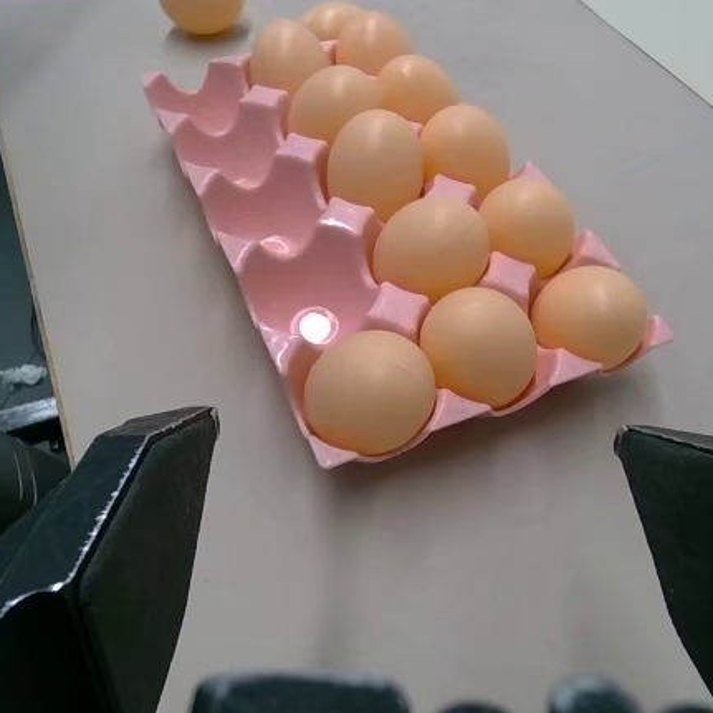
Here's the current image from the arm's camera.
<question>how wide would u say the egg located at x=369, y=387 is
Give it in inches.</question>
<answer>1.6 inches.</answer>
